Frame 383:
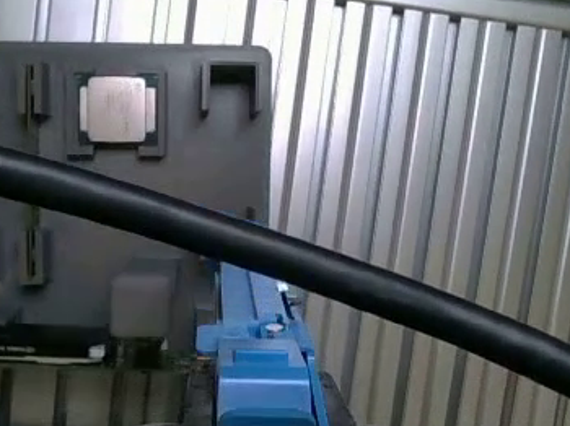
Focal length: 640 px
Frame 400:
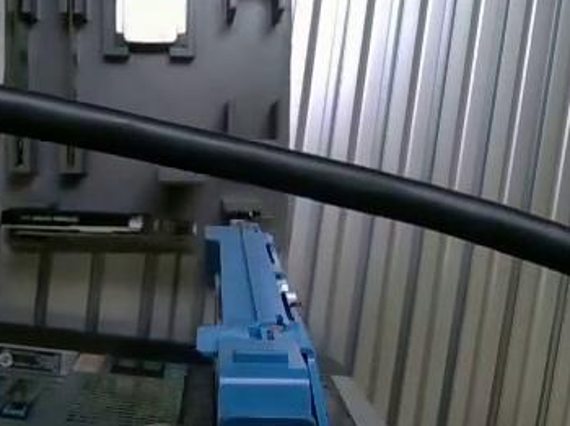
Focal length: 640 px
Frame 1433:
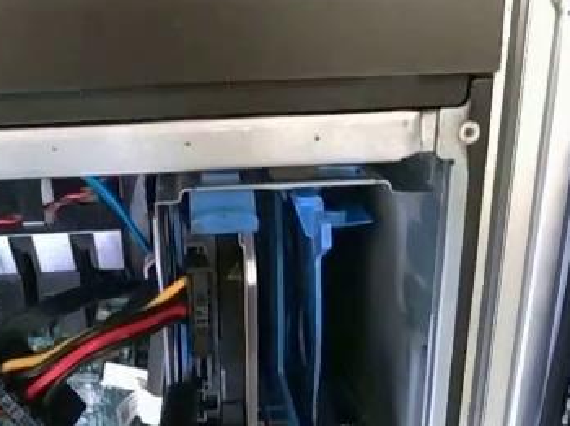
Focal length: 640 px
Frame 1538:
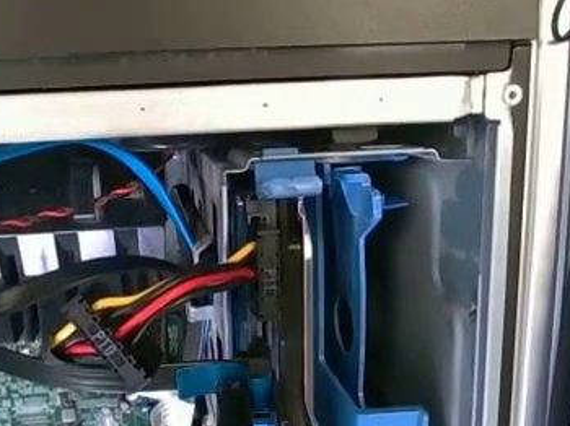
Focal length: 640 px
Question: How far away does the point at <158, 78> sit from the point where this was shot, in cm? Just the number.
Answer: 14.6

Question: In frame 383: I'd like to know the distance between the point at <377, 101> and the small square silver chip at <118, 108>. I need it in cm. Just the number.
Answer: 17.7

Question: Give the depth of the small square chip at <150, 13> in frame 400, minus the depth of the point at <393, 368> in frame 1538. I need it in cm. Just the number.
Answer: 20.7

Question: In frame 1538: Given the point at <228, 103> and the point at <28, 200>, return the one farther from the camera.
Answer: point at <28, 200>

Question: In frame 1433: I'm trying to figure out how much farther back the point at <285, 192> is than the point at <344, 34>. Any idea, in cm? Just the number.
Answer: 5.3

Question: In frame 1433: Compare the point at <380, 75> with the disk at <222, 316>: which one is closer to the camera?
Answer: point at <380, 75>

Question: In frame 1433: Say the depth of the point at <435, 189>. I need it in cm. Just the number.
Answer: 16.4

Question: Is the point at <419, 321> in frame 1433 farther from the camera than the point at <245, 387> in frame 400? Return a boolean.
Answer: true

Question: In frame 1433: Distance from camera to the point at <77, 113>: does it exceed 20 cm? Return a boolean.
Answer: false

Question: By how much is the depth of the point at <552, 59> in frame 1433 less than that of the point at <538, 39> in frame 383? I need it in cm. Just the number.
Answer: 14.4

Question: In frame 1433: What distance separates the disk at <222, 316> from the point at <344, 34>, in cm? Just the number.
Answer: 8.0

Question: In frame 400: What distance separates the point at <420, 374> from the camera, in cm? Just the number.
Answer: 50.8

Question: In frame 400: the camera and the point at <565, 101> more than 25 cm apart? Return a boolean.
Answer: true

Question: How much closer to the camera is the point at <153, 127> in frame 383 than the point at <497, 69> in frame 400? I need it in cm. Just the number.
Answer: 9.7

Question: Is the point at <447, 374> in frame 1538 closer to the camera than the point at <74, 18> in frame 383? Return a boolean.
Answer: true

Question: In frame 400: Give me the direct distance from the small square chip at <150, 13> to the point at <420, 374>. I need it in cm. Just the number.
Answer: 33.8

